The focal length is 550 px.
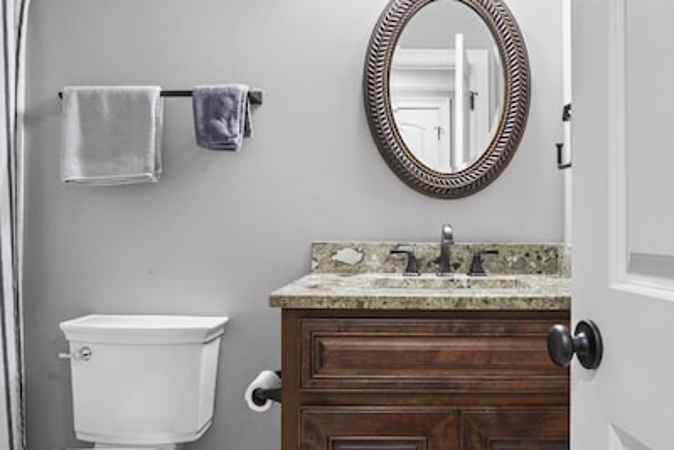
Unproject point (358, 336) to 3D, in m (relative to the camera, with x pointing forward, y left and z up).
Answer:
(1.29, -0.05, -0.26)

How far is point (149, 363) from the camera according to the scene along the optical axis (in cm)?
170

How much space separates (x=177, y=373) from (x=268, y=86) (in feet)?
3.17

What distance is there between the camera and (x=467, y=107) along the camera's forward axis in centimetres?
180

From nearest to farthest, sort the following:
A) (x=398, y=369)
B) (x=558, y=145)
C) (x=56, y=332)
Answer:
(x=398, y=369) < (x=558, y=145) < (x=56, y=332)

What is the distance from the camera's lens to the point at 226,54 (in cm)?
194

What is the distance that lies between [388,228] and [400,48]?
0.61m

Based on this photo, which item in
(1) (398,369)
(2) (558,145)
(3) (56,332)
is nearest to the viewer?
(1) (398,369)

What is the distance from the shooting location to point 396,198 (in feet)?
6.09

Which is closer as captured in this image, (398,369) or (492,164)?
(398,369)

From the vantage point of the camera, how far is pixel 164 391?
1705 millimetres

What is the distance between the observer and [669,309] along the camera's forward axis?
486 millimetres

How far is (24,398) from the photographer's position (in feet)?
6.60

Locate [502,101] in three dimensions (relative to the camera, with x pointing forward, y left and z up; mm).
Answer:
(1792, -565, 418)

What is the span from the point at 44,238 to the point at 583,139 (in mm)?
1864

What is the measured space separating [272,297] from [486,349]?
0.52m

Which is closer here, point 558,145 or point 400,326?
point 400,326

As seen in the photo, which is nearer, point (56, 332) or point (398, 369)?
point (398, 369)

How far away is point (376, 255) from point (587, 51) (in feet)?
4.06

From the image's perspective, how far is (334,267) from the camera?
1861 mm

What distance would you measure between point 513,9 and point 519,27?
7 cm

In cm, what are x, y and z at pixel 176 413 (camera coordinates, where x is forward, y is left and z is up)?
(171, 47, -56)

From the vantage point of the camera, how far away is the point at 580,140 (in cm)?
69
